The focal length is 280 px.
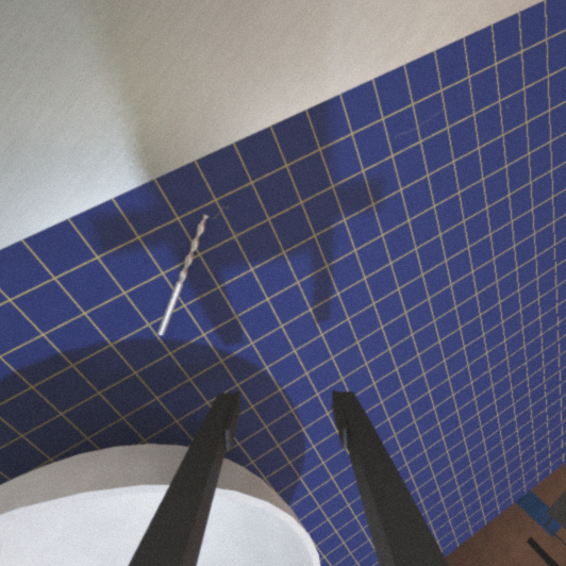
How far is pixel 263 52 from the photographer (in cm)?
11.1

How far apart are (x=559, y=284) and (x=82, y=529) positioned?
1.116ft

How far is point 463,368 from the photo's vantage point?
0.670 ft

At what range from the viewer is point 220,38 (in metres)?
0.106

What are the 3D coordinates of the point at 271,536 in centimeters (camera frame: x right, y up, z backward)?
(-0.6, -13.8, -15.5)

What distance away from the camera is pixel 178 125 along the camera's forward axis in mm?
110

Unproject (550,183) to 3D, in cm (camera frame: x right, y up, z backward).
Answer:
(17.2, 6.4, -17.7)

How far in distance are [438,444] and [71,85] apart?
0.999ft

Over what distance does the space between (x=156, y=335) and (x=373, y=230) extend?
121 millimetres

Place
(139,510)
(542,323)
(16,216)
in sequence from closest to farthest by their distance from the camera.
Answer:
(16,216)
(139,510)
(542,323)

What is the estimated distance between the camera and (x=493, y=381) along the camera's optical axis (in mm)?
219

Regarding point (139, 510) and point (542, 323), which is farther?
point (542, 323)

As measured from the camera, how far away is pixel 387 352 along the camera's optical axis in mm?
178

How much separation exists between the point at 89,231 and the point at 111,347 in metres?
0.052

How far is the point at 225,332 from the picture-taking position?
5.57 inches

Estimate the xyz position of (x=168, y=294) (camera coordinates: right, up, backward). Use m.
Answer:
(-0.052, -0.005, -0.128)

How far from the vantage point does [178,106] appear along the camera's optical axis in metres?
0.109

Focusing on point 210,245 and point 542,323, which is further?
point 542,323

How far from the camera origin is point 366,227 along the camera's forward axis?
5.81 inches

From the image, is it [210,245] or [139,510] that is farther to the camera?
[139,510]

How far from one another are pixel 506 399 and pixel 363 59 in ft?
0.887

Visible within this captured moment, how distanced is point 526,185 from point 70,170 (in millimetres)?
241

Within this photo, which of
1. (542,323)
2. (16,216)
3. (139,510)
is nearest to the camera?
(16,216)
